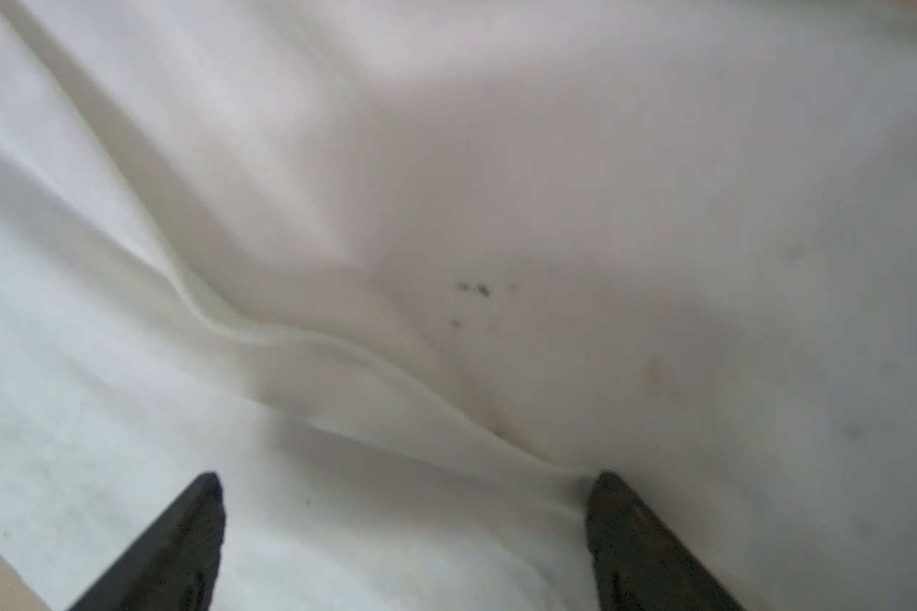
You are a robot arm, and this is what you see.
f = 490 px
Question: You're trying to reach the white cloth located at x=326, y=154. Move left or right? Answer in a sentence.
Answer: The answer is left.

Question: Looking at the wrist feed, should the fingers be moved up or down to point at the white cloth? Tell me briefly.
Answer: Up, as the camera sees it.

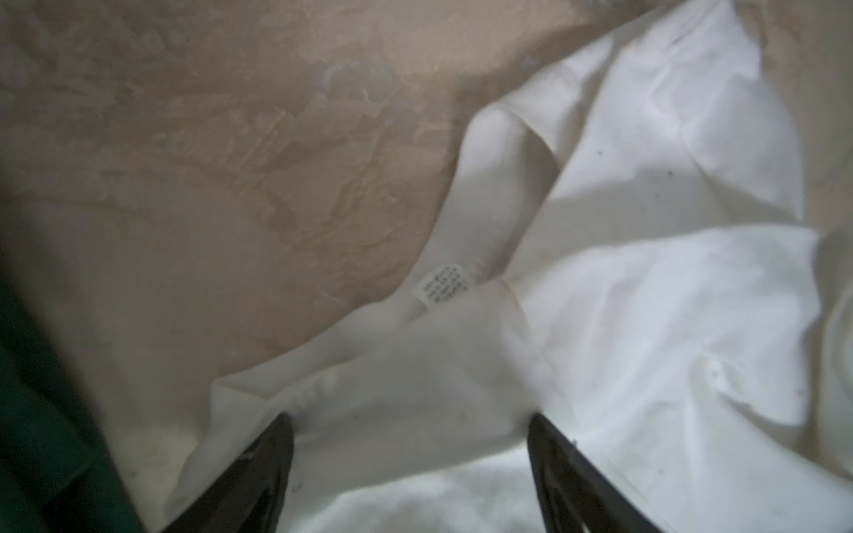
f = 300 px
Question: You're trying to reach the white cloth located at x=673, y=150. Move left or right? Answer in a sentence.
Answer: The answer is right.

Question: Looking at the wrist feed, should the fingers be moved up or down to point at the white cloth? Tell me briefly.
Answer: Up, as the camera sees it.

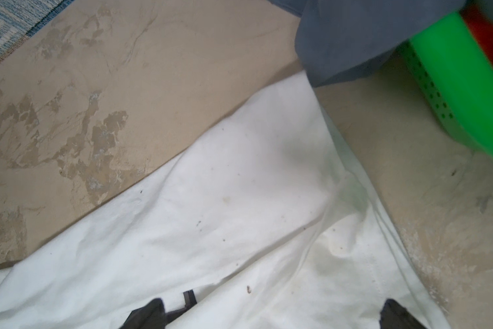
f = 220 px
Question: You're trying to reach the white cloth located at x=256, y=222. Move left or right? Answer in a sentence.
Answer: The answer is left.

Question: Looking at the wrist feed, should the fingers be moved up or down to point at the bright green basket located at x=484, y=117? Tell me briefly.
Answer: Up, as the camera sees it.

